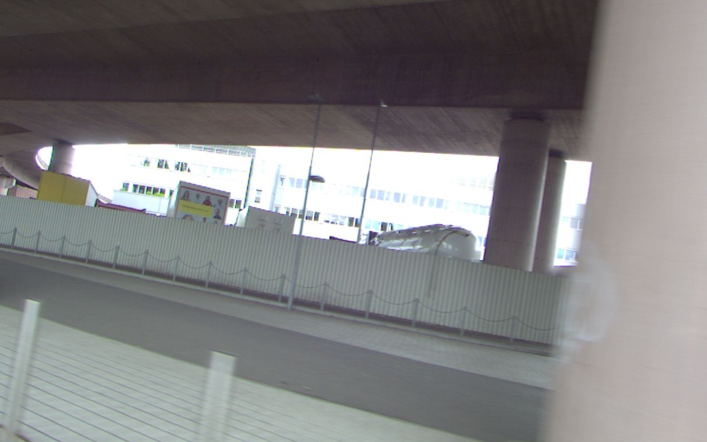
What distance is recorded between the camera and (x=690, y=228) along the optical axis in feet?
9.78

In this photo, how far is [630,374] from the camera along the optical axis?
3053mm

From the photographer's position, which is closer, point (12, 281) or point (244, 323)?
point (244, 323)

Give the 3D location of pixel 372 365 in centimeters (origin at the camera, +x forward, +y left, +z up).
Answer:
(959, -32, -235)

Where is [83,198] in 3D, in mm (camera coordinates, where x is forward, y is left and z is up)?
(33841, 15813, 1242)

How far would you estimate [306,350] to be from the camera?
10178 millimetres

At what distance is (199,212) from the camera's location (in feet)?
93.5

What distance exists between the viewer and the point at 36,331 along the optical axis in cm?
797

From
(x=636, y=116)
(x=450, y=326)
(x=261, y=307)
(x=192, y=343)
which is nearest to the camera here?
(x=636, y=116)

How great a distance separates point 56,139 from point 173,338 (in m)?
50.9

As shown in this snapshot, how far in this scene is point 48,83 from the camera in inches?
1549

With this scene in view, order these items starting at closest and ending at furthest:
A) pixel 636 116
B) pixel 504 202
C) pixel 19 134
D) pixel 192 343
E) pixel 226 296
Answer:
pixel 636 116
pixel 192 343
pixel 226 296
pixel 504 202
pixel 19 134

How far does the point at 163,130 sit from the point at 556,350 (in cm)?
3133

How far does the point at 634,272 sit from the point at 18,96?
151 feet

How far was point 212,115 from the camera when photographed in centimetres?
3420

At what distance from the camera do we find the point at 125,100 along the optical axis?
3526 centimetres

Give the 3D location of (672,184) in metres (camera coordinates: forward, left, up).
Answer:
(3.10, -1.70, 0.18)

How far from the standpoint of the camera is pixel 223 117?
3418cm

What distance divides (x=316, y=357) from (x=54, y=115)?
4074 cm

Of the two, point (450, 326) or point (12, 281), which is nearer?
point (12, 281)

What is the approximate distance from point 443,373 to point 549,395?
5.82 ft

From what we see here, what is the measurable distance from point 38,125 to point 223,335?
149 ft
